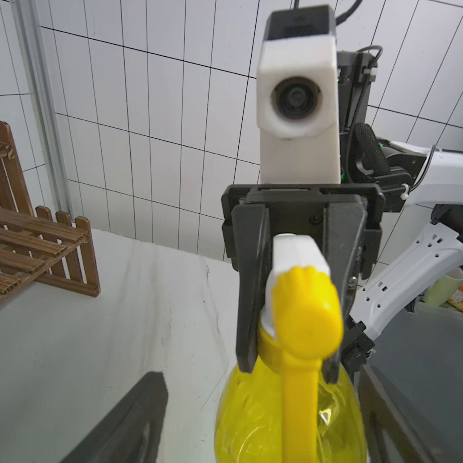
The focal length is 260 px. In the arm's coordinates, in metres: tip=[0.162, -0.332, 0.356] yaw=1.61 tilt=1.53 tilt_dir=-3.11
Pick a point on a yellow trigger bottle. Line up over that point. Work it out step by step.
Yellow trigger bottle: pixel (286, 418)
Where the gripper would land: (252, 379)
Gap right in the picture: about 0.009 m
Gap up in the picture: about -0.015 m
Picture right, in the arm's axes = (cos(yaw), sin(yaw)) = (cos(1.61), sin(1.61)) = (-0.039, 0.999)
Picture up, in the arm's axes = (-sin(yaw), cos(yaw)) = (-0.999, -0.039)
Move = gap right * picture right + gap up * picture up = 0.009 * (-0.039, 0.999) + (-0.015) * (-0.999, -0.039) = (0.015, 0.010) m
Goal = tip + move = (0.162, -0.332) + (0.015, 0.010) = (0.177, -0.322) m
Length of the move = sqrt(0.015^2 + 0.010^2) = 0.018 m
Already lined up (within 0.02 m)? 0.018 < 0.02, so yes
